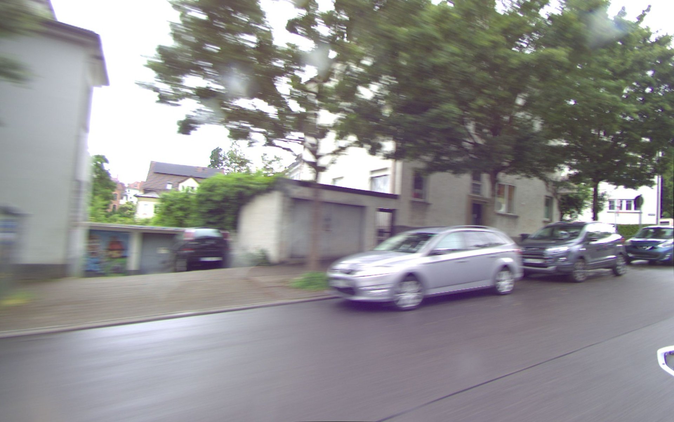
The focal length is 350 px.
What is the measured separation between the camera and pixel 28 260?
8.35 metres

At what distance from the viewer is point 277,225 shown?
38.5 ft

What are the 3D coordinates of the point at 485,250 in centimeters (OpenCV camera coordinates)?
(314, 77, 743)

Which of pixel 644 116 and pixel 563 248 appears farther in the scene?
pixel 644 116

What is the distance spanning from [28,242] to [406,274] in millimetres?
8984

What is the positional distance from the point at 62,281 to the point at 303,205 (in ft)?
23.0

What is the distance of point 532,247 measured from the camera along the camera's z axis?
32.1ft

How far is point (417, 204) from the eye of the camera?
15.0 metres

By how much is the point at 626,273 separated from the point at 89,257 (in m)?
20.5

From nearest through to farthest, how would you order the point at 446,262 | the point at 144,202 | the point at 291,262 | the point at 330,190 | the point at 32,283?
the point at 446,262, the point at 32,283, the point at 291,262, the point at 330,190, the point at 144,202

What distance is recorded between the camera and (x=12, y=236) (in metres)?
6.48

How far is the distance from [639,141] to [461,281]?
1625cm

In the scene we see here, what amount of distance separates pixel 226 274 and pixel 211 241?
3.08 m

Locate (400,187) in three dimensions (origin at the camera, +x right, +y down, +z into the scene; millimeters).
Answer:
(2525, -1039, 14471)

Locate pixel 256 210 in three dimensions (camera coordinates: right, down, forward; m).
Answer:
(-3.13, -0.11, 12.95)

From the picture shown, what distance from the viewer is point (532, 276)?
9959 millimetres

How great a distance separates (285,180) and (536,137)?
30.7 ft

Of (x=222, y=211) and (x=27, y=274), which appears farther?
(x=222, y=211)

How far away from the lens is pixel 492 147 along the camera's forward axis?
11.3 m

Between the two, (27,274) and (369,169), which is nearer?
(27,274)

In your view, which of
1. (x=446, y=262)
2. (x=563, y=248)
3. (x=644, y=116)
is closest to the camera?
(x=446, y=262)

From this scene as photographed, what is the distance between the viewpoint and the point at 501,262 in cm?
778

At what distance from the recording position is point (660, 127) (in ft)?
45.2
